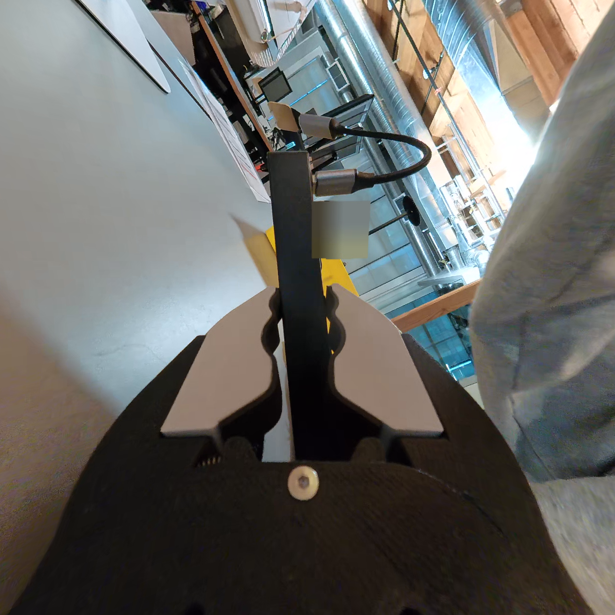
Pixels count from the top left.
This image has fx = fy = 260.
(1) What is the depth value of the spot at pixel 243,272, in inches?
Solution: 11.5 in.
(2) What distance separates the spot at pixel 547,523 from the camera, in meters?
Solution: 0.167 m.
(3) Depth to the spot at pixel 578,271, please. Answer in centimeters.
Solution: 11.3 cm.
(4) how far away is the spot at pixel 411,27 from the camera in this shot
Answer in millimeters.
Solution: 3808 mm.
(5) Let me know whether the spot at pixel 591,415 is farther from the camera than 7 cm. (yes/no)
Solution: Yes.
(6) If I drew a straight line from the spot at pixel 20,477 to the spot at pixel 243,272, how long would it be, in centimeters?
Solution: 23.8 cm.
